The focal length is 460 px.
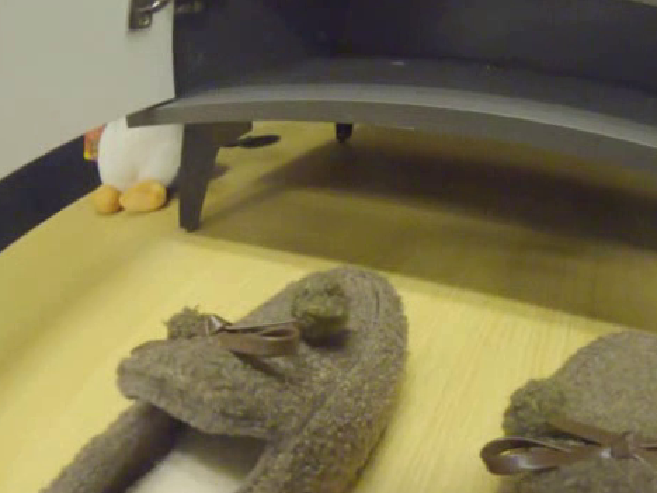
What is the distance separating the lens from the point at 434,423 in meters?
0.171

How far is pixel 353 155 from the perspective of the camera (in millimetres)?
480

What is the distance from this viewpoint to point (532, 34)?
1.243ft

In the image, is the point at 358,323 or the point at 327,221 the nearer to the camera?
the point at 358,323

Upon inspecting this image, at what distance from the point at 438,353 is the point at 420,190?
20.9cm

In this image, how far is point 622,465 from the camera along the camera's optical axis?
7.7 cm

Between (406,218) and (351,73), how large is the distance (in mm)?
133

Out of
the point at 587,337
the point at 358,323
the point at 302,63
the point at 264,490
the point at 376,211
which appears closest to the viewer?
the point at 264,490

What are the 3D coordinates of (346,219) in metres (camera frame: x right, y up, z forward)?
(0.013, 0.023, 0.344)

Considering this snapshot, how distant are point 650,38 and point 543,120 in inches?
11.43

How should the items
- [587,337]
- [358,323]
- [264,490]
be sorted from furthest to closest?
[587,337], [358,323], [264,490]

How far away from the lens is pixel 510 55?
15.84 inches

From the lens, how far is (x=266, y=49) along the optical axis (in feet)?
1.258

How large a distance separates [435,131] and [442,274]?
0.107 m

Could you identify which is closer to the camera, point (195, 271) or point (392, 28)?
point (195, 271)

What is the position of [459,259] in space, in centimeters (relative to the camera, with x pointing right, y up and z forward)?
(8.4, -0.9, 28.1)

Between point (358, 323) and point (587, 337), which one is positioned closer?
point (358, 323)

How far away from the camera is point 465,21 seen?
408 millimetres

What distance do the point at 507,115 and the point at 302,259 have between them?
0.167 m

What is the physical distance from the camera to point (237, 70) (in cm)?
36.0

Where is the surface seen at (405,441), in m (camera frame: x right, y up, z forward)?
(0.028, -0.089, 0.165)

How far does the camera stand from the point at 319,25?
0.437 meters

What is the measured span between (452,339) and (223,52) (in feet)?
1.024
